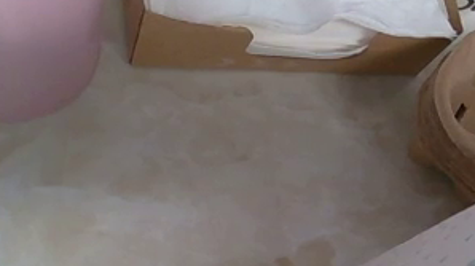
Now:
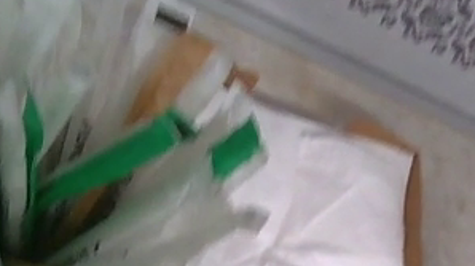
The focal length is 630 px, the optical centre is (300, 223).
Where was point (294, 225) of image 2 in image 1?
out of view
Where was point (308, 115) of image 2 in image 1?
out of view
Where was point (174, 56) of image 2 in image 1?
out of view
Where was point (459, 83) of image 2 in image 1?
out of view
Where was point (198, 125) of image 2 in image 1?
out of view
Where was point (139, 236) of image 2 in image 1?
out of view
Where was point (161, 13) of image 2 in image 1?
out of view
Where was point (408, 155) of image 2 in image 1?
out of view
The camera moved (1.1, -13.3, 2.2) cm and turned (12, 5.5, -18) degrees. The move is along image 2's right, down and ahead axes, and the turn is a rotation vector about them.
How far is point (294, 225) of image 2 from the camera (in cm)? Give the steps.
Match in image 1: out of view, so can't triangulate
Depth by eye ≈ 42.3 cm
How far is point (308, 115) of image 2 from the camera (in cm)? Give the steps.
Match in image 1: out of view, so can't triangulate
Depth by eye ≈ 52.0 cm
